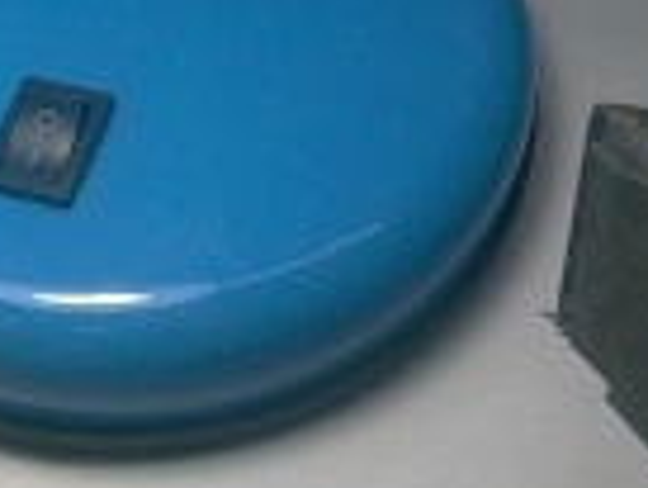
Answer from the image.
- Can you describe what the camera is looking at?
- A shiny blue object with a rounded edge fills much of the view, with a black rocker switch set into its top. It sits on a pale grey surface, and a dark, rough-edged piece juts in from the right. The picture is rather blurry.
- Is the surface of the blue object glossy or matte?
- Glossy
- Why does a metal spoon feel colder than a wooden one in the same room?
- Metal conducts heat away from your hand faster than wood does.
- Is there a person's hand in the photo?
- No, there isn't one in view.
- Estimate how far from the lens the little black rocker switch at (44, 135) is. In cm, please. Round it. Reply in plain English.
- Roughly 15 cm from the viewpoint.
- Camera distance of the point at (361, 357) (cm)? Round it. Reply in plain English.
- Roughly 15 cm.
